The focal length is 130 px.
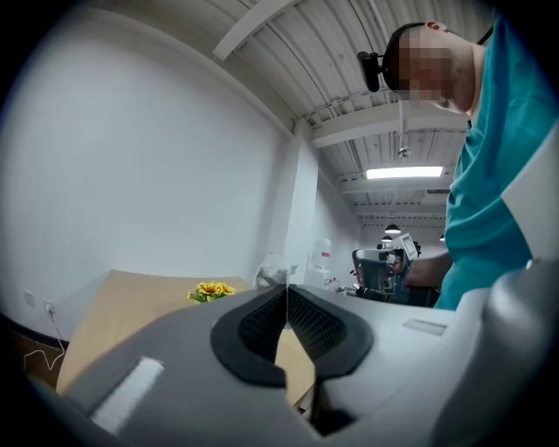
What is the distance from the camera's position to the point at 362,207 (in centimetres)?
394.4

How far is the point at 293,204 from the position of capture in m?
1.345

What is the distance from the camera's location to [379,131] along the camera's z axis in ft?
3.807

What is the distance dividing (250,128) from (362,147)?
1833 millimetres

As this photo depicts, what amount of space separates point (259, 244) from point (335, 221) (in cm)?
222.1

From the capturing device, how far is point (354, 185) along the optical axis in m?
2.818

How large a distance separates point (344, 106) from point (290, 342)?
2226 millimetres

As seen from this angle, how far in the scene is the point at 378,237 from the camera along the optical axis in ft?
13.313

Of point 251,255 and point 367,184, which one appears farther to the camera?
point 367,184

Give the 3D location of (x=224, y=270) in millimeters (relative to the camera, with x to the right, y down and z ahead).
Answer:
(-477, 408, 1041)

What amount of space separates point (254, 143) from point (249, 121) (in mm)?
237

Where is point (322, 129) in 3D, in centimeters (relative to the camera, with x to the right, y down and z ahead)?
(57.7, -125.9, 152.2)

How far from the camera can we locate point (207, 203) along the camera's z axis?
914mm

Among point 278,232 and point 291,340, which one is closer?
point 291,340

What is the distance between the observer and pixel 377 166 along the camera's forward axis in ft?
6.971

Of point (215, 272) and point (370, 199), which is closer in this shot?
point (215, 272)

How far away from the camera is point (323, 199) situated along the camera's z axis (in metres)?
2.434
